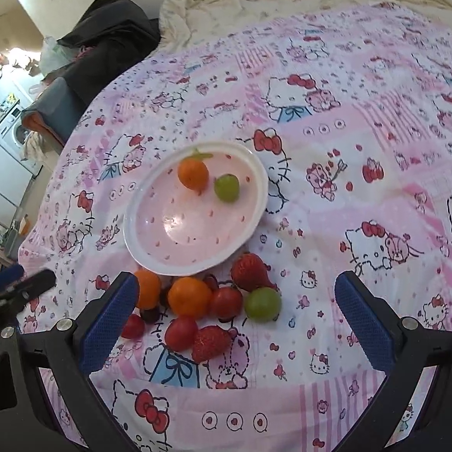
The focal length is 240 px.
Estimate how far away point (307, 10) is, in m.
0.655
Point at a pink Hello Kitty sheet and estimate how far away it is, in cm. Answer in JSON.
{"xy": [409, 160], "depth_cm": 21.9}
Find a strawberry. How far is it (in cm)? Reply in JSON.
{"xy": [212, 340], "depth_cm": 17.8}
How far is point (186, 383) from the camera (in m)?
0.175
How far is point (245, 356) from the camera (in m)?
0.183
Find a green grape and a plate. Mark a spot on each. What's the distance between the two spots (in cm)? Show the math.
Green grape: at (227, 184), depth ≈ 28.6 cm
Plate: at (178, 230), depth ≈ 30.3 cm
Difference in the image plane ≈ 8.6 cm
Depth difference = 30.3 - 28.6 = 1.7 cm
Distance = √(difference in the image plane² + depth difference²) = √(8.6² + 1.7²) = 8.8 cm
